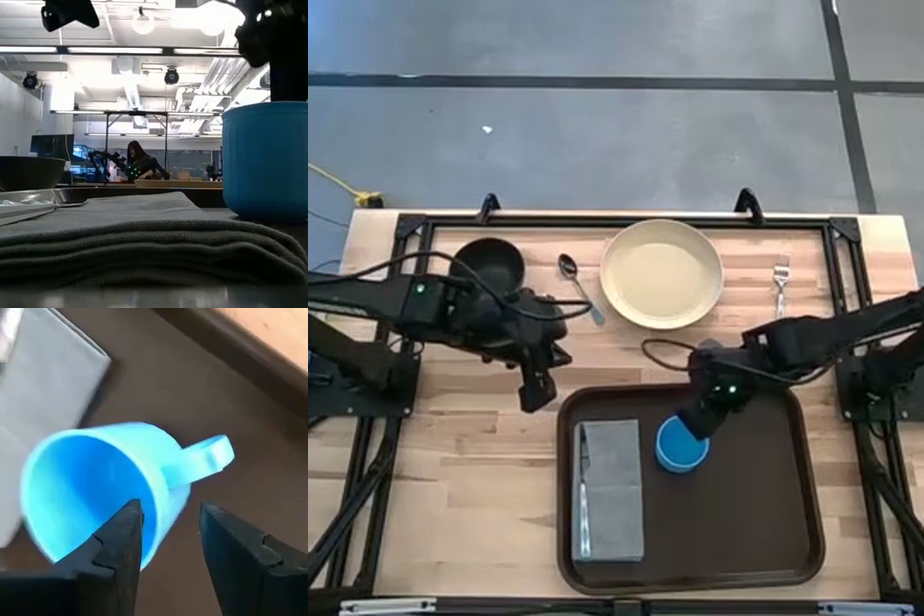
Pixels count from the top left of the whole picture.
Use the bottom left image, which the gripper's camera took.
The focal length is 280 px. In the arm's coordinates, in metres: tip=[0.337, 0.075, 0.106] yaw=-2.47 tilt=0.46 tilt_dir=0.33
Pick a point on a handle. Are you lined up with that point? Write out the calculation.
Handle: at (206, 454)
Where the gripper would land: (198, 486)
Offset right in the image ≈ 0.003 m
Offset up in the image ≈ 0.017 m
Image right, in the arm's axes = (cos(yaw), sin(yaw)) = (cos(-2.47), sin(-2.47)) = (-0.783, -0.622)
Image up, in the arm's axes = (-sin(yaw), cos(yaw)) = (0.622, -0.783)
Move = offset right × image right + offset up × image up = 0.003 × (-0.783, -0.622) + 0.017 × (0.622, -0.783) = (0.008, -0.015) m
Goal = tip + move = (0.337, 0.075) + (0.008, -0.015) = (0.345, 0.060) m
Length of the move = √(0.008² + (-0.015)²) = 0.017 m
Lined up (within 0.02 m)? 0.017 < 0.02, so yes
